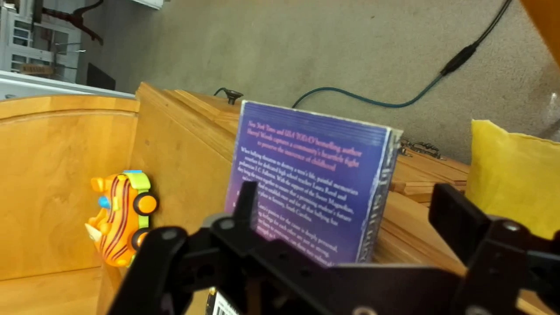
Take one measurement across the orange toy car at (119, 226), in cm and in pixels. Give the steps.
Real size ≈ 11.4 cm
Edges: (114, 265), (127, 171)
Apparent size = √((127 − 114)² + (265 − 171)²) = 95 px
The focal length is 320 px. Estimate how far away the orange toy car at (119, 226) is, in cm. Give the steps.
Distance from the camera = focal length × real size ÷ apparent size = 320 × 11.4 ÷ 95 = 38.4 cm
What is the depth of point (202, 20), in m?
2.072
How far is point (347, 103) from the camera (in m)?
1.127
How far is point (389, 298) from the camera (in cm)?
8.3
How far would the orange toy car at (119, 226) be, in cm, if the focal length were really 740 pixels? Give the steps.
Distance from the camera = focal length × real size ÷ apparent size = 740 × 11.4 ÷ 95 = 88.8 cm
